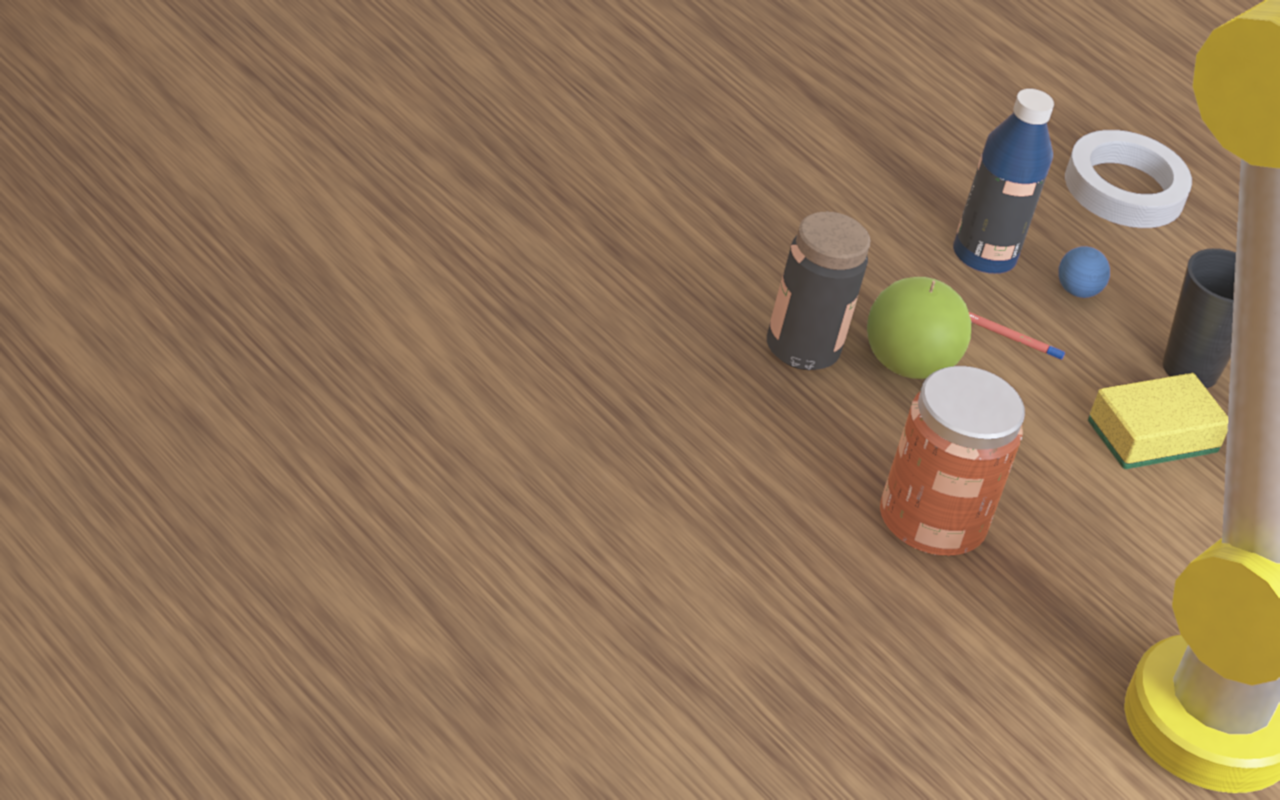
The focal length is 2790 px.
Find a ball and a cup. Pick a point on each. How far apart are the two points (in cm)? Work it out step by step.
Ball: at (1084, 272), depth ≈ 230.9 cm
Cup: at (1203, 318), depth ≈ 222.2 cm
Gap across the image ≈ 9.0 cm
Depth gap = 230.9 - 222.2 = 8.7 cm
Distance = sqrt(gap across the image^2 + depth gap^2) = sqrt(9.0^2 + 8.7^2) = 12.5 cm
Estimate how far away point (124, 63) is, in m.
2.35
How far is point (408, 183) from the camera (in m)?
2.29
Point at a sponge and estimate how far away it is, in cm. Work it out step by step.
Location: (1158, 421)
Edges: (1150, 381), (1165, 461)
Span in the image = sqrt((1165 - 1150)^2 + (461 - 381)^2) = 81 px
Physical span ≈ 6.7 cm
Distance from the camera = focal length * physical span / span in the image = 2790 * 6.7 / 81 = 230.8 cm
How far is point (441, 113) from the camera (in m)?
2.37
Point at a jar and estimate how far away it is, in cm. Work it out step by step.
Location: (953, 461)
Edges: (923, 551), (983, 370)
Span in the image = sqrt((983 - 923)^2 + (551 - 370)^2) = 191 px
Physical span ≈ 14.2 cm
Distance from the camera = focal length * physical span / span in the image = 2790 * 14.2 / 191 = 207.4 cm
